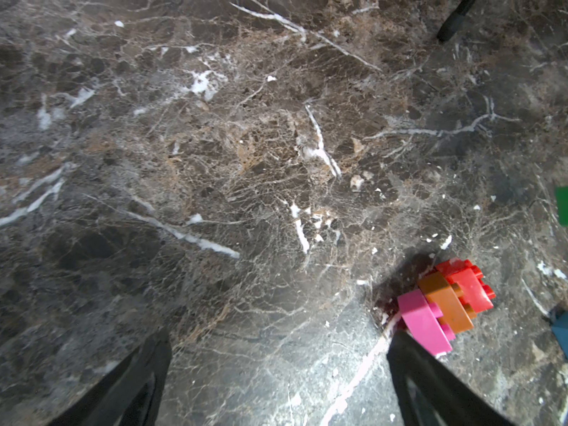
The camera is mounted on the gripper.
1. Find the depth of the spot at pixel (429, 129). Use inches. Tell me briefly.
Roughly 10.4 inches.
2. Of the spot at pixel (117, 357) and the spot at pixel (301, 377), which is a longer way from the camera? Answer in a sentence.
It's the spot at pixel (301, 377).
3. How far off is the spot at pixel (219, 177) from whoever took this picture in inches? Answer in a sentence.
The depth is 7.5 inches.
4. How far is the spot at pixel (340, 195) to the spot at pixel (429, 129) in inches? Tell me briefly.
About 5.4 inches apart.
